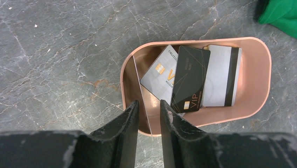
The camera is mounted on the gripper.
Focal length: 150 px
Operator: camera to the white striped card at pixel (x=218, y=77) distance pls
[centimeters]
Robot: approximately 21.2 cm
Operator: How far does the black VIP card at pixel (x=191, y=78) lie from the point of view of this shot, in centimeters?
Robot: approximately 19.3 cm
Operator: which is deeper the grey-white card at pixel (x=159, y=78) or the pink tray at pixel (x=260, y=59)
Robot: the pink tray
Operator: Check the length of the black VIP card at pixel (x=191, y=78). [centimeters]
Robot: approximately 8.4 cm
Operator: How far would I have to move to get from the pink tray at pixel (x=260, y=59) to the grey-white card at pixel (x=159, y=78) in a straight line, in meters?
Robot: approximately 0.141 m
